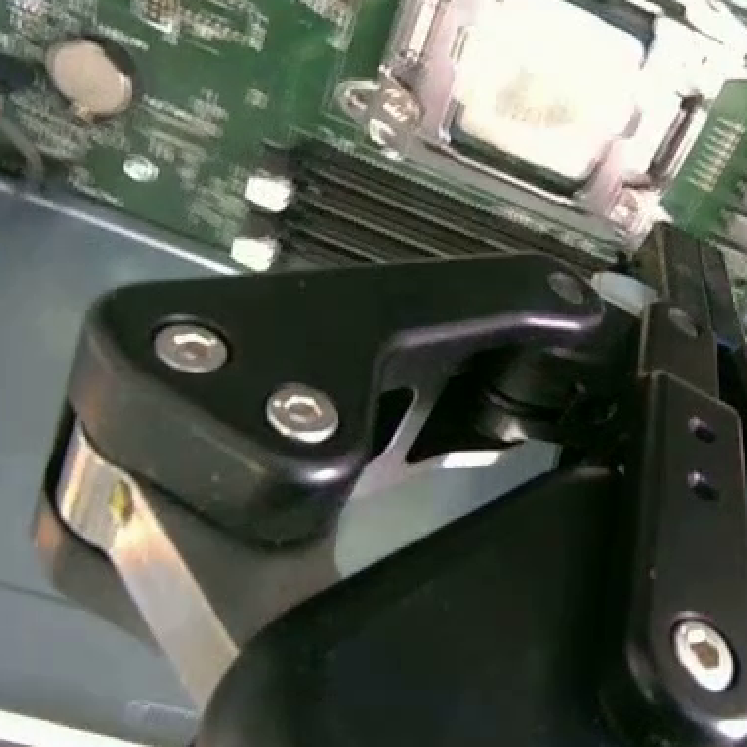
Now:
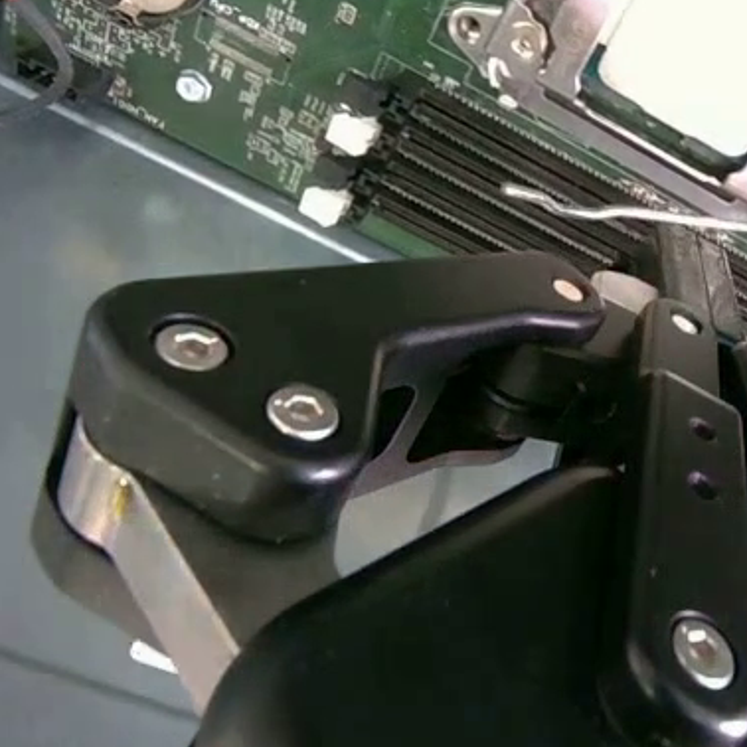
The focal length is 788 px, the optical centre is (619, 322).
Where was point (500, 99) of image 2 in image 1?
[387, 153]
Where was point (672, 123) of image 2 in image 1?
[525, 157]
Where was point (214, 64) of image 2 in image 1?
[157, 149]
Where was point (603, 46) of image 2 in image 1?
[462, 103]
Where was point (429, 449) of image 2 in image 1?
on the gripper
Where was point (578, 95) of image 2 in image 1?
[448, 144]
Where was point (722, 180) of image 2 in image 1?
[573, 199]
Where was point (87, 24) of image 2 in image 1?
[52, 128]
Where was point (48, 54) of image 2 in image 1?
[18, 155]
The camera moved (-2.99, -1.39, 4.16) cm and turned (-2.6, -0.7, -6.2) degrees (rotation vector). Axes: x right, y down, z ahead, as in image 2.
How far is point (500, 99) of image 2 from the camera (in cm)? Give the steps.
Same point in image 1: (387, 153)
Lens distortion: small
With the camera's turn undone = (387, 153) rotated by (2.6, 0.7, 6.2) degrees = (416, 92)
Disparity in x = 416 - 500 = -84 px
Pixels from centre = 416 - 619 = -203 px
Depth = (focal length × move right - pixels from centre × move ahead) / disparity = (788 × (-2.99) - (-203) × 4.16) / (-84) = (-2356.12 - (-844.48)) / (-84) = -1511.64 / (-84) = 18.0 cm
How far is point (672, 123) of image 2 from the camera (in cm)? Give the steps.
Same point in image 1: (525, 157)
Lens distortion: small
With the camera's turn undone = (525, 157) rotated by (2.6, 0.7, 6.2) degrees = (554, 111)
Disparity in x = 554 - 672 = -118 px
Pixels from centre = 554 - 619 = -65 px
Depth = (focal length × move right - pixels from centre × move ahead) / disparity = (788 × (-2.99) - (-65) × 4.16) / (-118) = (-2356.12 - (-270.4)) / (-118) = -2085.72 / (-118) = 17.7 cm
